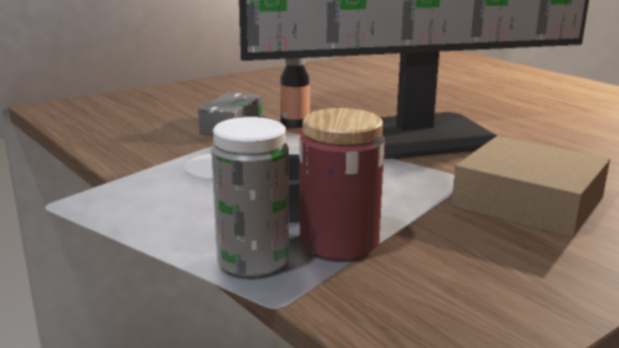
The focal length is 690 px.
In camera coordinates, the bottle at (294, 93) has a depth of 1.10 metres.
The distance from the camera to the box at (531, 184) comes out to 0.77 metres.
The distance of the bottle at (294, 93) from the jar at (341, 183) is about 0.46 metres.
